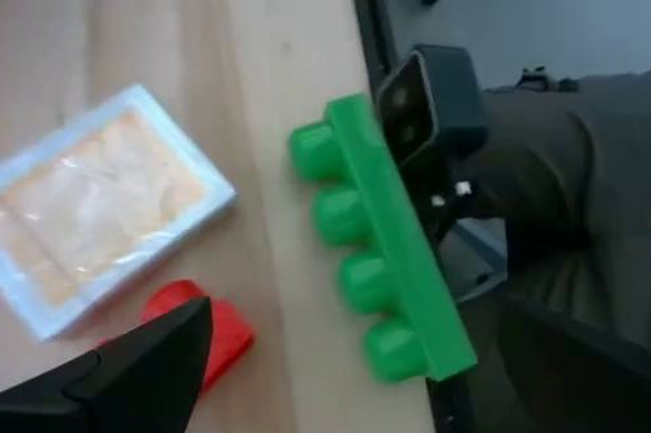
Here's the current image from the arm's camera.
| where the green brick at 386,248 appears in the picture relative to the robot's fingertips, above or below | above |
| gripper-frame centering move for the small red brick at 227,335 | 46 mm left and 36 mm down |
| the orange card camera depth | 168 mm |
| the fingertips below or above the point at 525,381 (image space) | above |
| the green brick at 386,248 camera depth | 176 mm |
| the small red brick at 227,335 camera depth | 165 mm |
